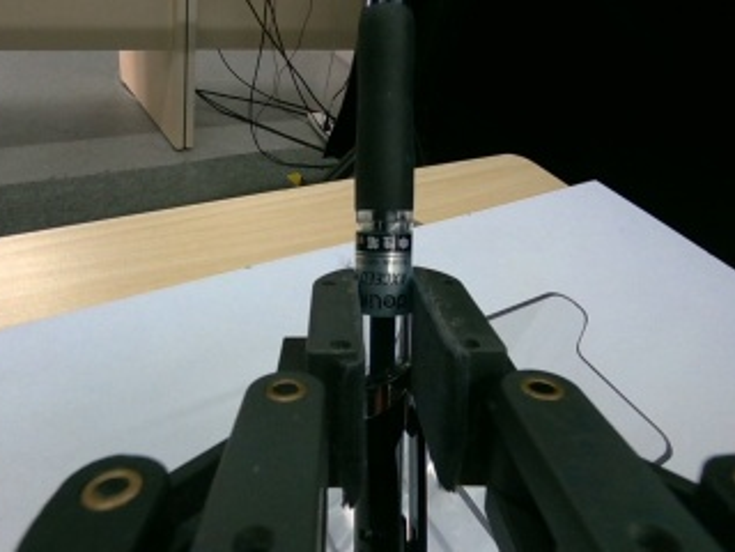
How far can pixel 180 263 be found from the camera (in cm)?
32.2

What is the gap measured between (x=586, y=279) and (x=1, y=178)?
5.114 ft

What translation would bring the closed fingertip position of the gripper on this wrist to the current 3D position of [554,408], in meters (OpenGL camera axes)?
(0.021, -0.010, 0.048)

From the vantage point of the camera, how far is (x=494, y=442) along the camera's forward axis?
0.237ft

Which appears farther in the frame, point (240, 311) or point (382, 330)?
point (240, 311)

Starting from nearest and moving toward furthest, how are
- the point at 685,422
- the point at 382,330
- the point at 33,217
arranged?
the point at 382,330 → the point at 685,422 → the point at 33,217

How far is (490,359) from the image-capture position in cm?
7.4

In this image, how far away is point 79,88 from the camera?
1.840m

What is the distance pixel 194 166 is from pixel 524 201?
1393mm

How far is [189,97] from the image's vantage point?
1.568 meters

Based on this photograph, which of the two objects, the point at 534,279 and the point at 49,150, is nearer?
the point at 534,279

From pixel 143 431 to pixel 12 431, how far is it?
5.1 centimetres

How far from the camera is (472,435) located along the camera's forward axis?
0.075m

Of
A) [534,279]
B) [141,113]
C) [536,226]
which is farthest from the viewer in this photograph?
[141,113]

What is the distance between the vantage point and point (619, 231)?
46.3 cm

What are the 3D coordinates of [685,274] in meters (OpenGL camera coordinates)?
(0.268, 0.001, -0.432)

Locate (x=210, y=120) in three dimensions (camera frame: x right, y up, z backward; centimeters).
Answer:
(-60.8, 59.8, -189.1)

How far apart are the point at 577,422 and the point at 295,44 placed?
6.053 ft

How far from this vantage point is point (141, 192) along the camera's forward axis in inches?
57.30

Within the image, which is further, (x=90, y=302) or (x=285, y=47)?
(x=285, y=47)

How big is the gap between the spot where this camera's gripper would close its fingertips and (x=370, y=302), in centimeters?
2.0

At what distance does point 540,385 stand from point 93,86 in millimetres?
2240

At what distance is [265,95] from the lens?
2099 mm

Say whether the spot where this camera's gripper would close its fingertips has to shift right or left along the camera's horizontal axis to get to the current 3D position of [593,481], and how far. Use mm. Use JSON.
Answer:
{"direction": "right", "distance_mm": 20}

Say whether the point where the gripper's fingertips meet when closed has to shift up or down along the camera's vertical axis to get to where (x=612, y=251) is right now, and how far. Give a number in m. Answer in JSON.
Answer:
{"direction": "up", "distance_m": 0.028}

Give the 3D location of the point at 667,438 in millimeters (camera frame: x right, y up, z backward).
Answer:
(168, -91, -287)

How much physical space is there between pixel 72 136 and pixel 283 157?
70.0 centimetres
